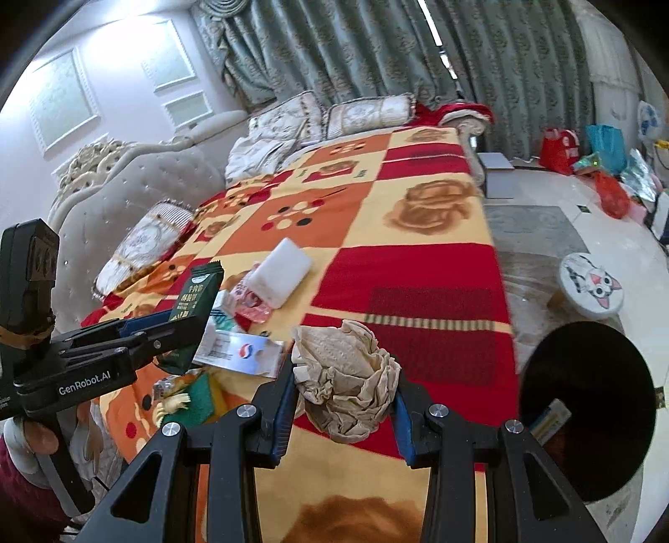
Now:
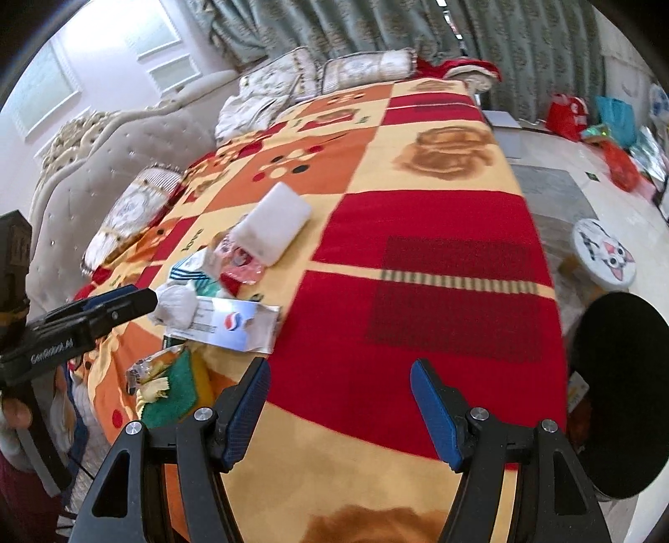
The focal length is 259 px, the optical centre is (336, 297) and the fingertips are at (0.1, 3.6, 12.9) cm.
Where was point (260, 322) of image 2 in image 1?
[268, 353]
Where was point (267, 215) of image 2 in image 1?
[276, 267]
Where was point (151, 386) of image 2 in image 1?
[173, 399]
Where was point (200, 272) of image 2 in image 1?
[219, 310]
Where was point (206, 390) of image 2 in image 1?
[221, 405]
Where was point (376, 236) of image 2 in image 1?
[363, 286]
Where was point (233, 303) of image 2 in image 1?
[246, 336]
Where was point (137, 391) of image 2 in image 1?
[158, 404]
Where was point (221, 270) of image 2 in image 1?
[235, 309]
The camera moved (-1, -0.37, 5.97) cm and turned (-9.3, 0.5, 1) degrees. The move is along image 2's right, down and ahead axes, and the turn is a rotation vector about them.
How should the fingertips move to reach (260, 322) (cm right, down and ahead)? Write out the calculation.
Same point in image 1: (268, 353)
Lens distortion: too large to triangulate
Depth ≈ 21.3 cm
Right of the camera ≈ -6.5 cm
Down from the camera ≈ 2.2 cm
From the fingertips = (right, down, depth) - fingertips = (-6.5, 2.2, 21.3) - (0.1, 3.6, 12.9) = (-6.6, -1.4, 8.4) cm
Between the fingers? no
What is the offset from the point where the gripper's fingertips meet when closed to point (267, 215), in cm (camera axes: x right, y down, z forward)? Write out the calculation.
Same point in image 1: (276, 267)
Lens distortion: small
Corrected for the turn = (276, 267) rotated by (9.3, -0.5, -1) degrees = (271, 224)
Parallax in y = 224 - 215 = 9 px, too small to triangulate
Depth ≈ 26.4 cm
Right of the camera ≈ -7.5 cm
Down from the camera ≈ -8.9 cm
From the fingertips = (right, down, depth) - fingertips = (-7.5, -8.9, 26.4) - (0.1, 3.6, 12.9) = (-7.6, -12.5, 13.5) cm
Between the fingers? no
